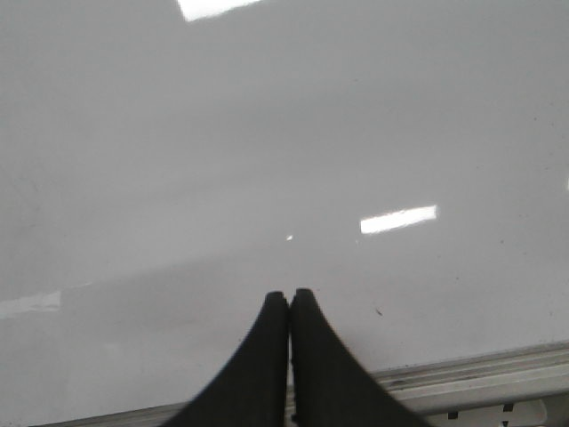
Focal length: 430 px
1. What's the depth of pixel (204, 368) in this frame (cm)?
about 20 centimeters
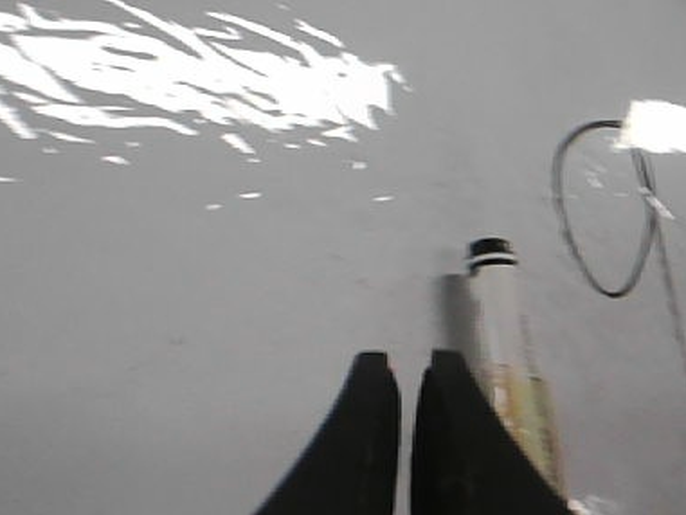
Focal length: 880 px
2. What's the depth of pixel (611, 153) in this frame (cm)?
about 33 centimeters
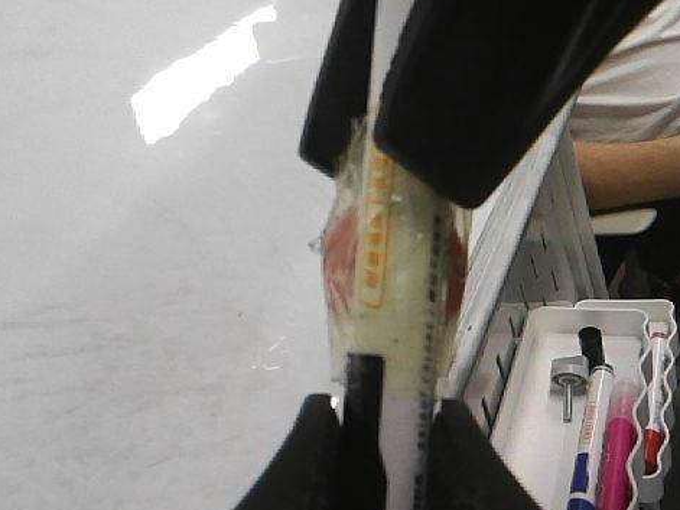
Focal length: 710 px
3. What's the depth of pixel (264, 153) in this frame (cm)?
about 32 centimeters
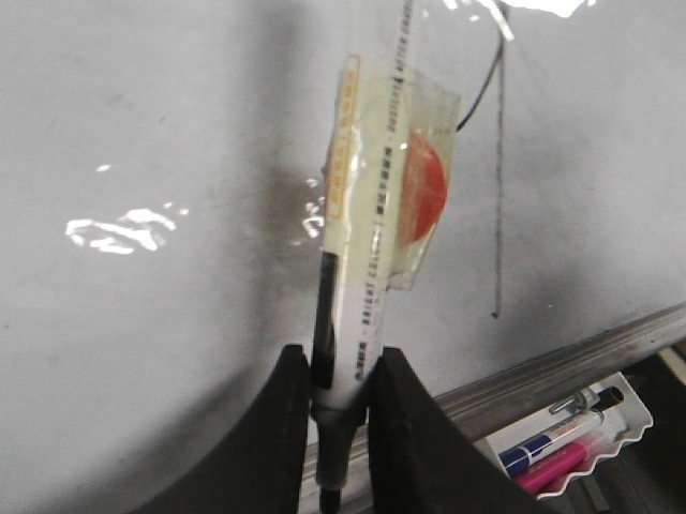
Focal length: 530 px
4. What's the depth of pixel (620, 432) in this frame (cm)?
about 48 centimeters
